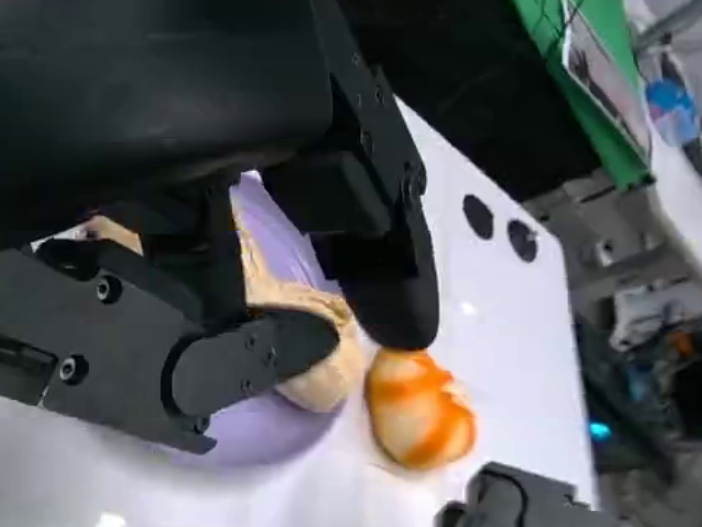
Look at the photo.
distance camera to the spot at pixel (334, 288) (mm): 431
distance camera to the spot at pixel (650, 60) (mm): 1384
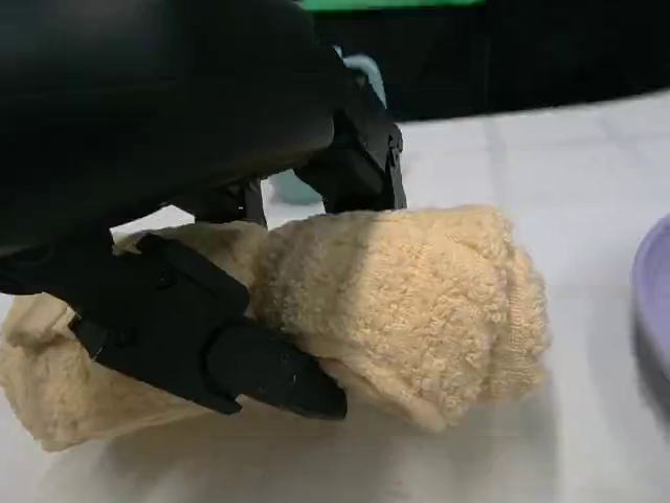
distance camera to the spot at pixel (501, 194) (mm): 278
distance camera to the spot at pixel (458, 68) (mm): 698
